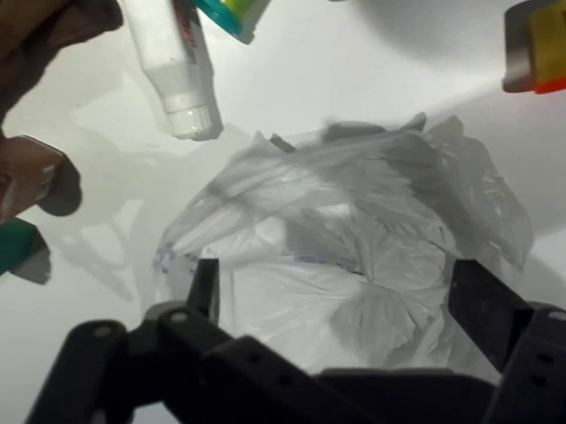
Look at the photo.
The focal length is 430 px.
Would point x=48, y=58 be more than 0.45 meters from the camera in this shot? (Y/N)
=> N
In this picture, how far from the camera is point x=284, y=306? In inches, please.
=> The depth is 15.9 inches.
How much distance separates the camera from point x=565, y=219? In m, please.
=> It's 0.387 meters away.
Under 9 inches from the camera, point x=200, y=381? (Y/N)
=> Y
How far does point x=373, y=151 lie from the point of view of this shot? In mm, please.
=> Point x=373, y=151 sits about 327 millimeters away.
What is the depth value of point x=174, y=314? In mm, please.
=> It's roughly 113 millimeters from the lens.
